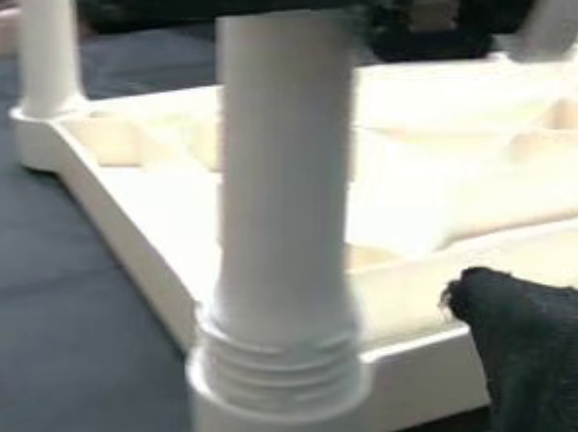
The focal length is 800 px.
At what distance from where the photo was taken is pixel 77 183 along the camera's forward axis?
0.47m

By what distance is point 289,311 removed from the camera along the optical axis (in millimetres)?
235

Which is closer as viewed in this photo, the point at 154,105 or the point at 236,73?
the point at 236,73

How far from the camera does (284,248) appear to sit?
229 mm

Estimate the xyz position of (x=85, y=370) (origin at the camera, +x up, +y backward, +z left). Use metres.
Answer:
(-0.065, -0.322, 0.086)

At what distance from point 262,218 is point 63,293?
190mm

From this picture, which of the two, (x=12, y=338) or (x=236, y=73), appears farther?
(x=12, y=338)

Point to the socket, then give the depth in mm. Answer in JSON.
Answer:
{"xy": [280, 413], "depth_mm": 240}

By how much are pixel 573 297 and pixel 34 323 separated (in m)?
0.30

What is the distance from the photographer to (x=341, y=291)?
24.0 cm

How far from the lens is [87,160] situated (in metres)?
0.45

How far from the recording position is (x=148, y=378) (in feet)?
1.05

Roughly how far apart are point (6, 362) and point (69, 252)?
105 millimetres

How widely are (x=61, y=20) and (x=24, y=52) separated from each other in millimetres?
35

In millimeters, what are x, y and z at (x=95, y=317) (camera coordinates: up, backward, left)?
(-47, -361, 91)

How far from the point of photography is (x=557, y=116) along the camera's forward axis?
542 millimetres

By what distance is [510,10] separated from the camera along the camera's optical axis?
6.87 inches
